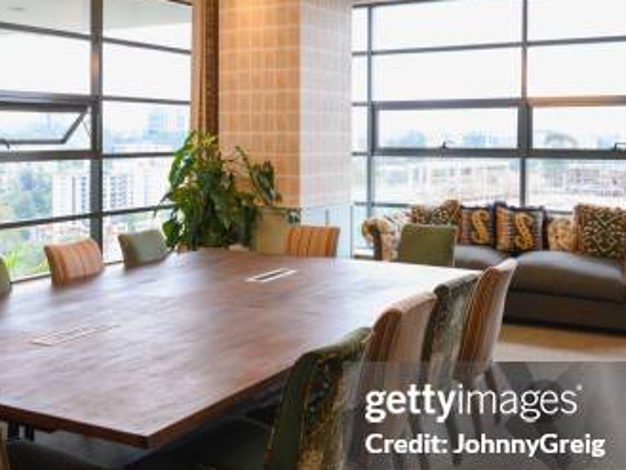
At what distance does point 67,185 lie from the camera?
6902 mm

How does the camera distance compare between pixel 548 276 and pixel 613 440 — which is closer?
pixel 613 440

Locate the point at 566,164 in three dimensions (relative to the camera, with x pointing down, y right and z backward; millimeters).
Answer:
(-565, 2046, -8053)

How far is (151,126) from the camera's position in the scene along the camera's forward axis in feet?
25.6

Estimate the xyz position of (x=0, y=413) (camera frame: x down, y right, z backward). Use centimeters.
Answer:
(48, -83, -250)

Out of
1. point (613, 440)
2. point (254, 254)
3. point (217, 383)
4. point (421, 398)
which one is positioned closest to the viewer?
point (217, 383)

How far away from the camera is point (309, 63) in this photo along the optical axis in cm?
783

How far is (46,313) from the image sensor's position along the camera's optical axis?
3.72 meters

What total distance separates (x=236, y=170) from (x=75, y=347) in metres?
4.88

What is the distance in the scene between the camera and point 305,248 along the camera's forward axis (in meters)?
5.95

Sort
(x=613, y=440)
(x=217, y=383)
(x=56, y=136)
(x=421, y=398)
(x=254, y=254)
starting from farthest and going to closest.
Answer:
(x=56, y=136)
(x=254, y=254)
(x=613, y=440)
(x=421, y=398)
(x=217, y=383)

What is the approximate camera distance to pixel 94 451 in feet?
13.9

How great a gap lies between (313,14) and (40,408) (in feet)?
19.2

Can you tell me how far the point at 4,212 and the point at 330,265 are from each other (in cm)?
245

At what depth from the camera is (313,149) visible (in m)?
7.95

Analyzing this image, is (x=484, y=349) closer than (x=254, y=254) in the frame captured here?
Yes

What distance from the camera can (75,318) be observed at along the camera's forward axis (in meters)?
3.62

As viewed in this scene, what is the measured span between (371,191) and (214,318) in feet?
17.6

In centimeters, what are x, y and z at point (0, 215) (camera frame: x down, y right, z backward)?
(-13, -208, -629)

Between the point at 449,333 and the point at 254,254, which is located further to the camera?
the point at 254,254

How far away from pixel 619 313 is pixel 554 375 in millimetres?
1125

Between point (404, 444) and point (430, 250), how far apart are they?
2167 mm

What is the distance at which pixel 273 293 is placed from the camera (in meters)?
4.27
